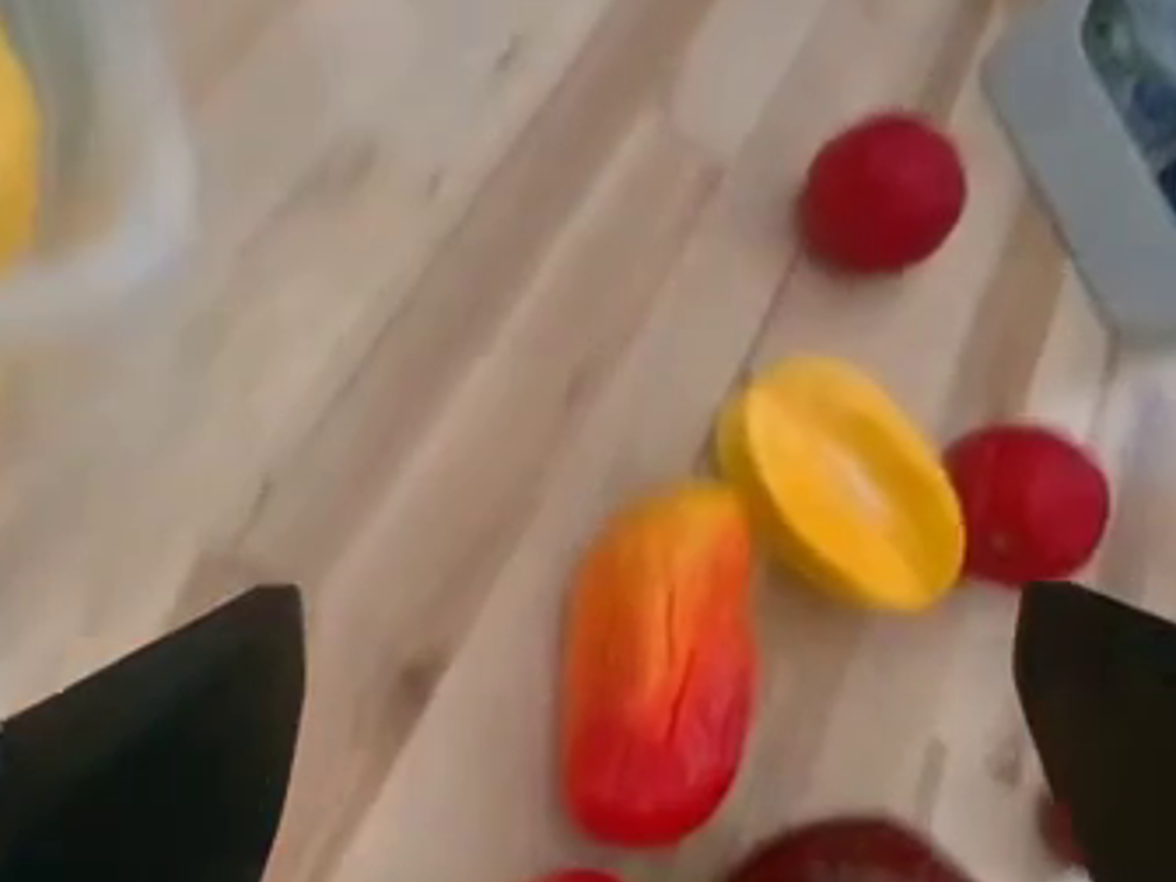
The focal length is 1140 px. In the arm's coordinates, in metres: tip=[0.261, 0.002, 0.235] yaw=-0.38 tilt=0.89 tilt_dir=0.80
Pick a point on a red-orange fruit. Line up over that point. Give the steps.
Red-orange fruit: at (652, 656)
Where the gripper would land: (237, 865)
Offset right in the image ≈ 0.106 m
Offset up in the image ≈ 0.058 m
Image right, in the arm's axes = (cos(yaw), sin(yaw)) = (cos(-0.38), sin(-0.38)) = (0.929, -0.371)
Image up, in the arm's axes = (-sin(yaw), cos(yaw)) = (0.371, 0.929)
Move = offset right × image right + offset up × image up = 0.106 × (0.929, -0.371) + 0.058 × (0.371, 0.929) = (0.120, 0.015) m
Goal = tip + move = (0.261, 0.002) + (0.120, 0.015) = (0.381, 0.017) m
Distance to move = √(0.120² + 0.015²) = 0.121 m
Lined up before the move (within 0.02 m)? 0.121 ≥ 0.02, so no
